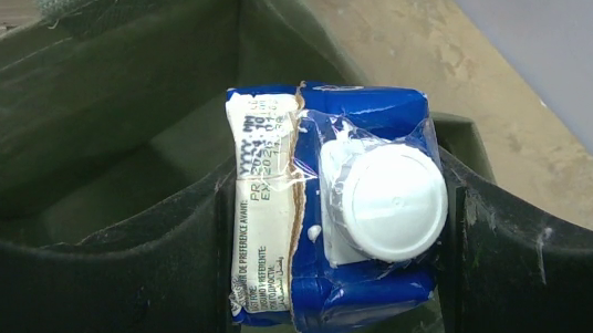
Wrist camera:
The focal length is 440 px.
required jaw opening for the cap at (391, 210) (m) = 0.026
